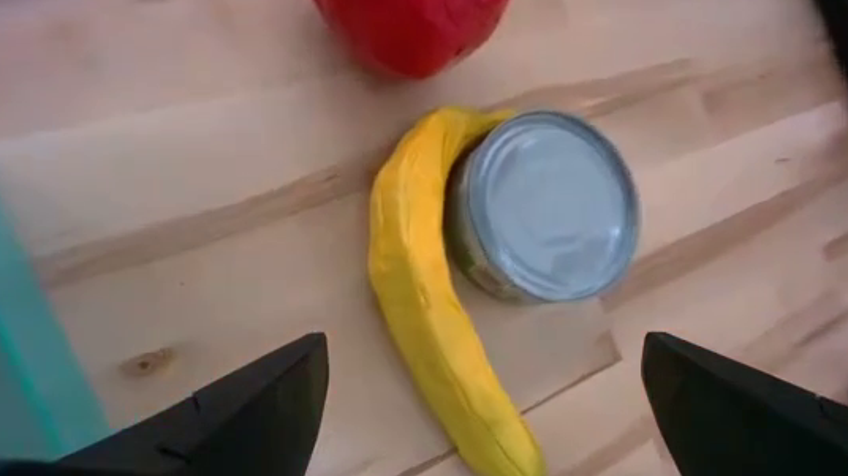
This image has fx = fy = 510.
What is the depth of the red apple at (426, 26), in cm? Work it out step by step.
Actual size: about 6.3 cm
Endpoints: (329, 26), (495, 26)
Apparent size = 495 - 329 = 166 px
Depth = focal length * actual size / apparent size = 510 * 6.3 / 166 = 19.4 cm
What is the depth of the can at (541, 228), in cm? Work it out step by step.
Actual size: about 8.4 cm
Endpoints: (541, 111), (541, 301)
Apparent size = 301 - 111 = 190 px
Depth = focal length * actual size / apparent size = 510 * 8.4 / 190 = 22.5 cm
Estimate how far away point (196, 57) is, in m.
0.20
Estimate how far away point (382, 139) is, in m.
0.23
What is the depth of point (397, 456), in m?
0.21
